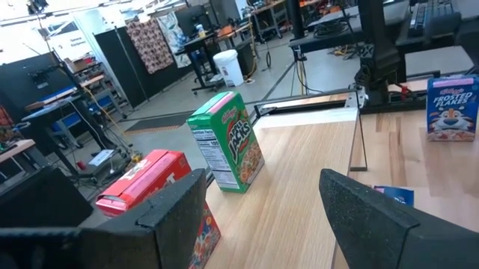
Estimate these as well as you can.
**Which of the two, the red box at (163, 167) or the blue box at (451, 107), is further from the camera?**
the blue box

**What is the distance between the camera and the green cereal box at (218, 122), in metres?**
0.293 m

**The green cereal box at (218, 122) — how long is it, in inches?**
5.0 in

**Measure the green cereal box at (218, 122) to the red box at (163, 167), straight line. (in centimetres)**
10.1 cm

